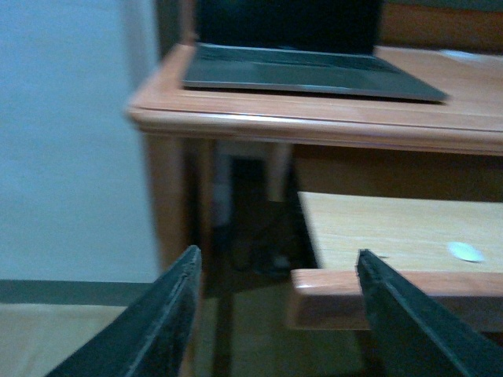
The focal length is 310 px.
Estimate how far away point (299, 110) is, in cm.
29.8
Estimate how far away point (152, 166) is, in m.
0.321
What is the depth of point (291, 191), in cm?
32.9
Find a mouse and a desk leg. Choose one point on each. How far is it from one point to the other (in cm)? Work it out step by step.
Mouse: at (461, 250), depth ≈ 27.1 cm
Desk leg: at (163, 151), depth ≈ 30.9 cm
Gap across the image ≈ 28.6 cm
Depth gap = 30.9 − 27.1 = 3.8 cm
Distance = √(gap across the image² + depth gap²) = √(28.6² + 3.8²) = 28.9 cm
